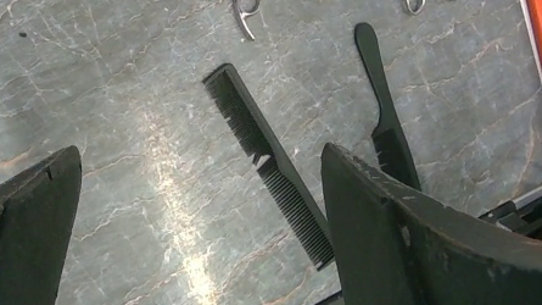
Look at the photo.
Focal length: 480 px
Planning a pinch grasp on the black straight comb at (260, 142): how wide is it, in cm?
2.6 centimeters.
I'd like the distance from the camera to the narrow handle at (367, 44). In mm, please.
406 millimeters.
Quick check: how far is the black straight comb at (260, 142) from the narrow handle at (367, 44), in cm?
13.1 centimeters.
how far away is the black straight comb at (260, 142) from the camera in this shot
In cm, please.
36.4 centimeters.
